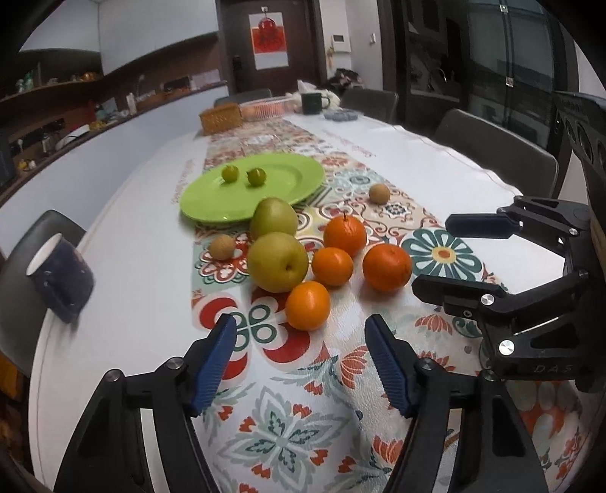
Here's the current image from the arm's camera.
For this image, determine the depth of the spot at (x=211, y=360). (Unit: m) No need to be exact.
0.08 metres
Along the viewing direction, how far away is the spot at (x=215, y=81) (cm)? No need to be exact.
152 centimetres
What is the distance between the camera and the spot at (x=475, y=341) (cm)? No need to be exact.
14 centimetres
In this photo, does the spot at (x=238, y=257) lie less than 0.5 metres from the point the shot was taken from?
yes
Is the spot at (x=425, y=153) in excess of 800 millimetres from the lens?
no
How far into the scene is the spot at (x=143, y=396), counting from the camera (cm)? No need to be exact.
6 centimetres
